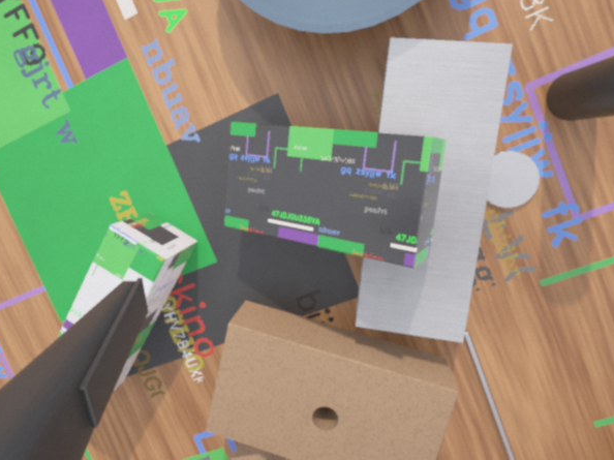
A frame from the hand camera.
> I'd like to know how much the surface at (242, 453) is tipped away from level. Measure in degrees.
90
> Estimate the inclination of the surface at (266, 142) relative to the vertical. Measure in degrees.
69
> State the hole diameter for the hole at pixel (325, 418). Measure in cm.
1.1
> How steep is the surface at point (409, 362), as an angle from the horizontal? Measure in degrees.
90
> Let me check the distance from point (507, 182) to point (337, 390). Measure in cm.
11.2
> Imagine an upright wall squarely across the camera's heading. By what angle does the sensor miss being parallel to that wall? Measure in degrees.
77
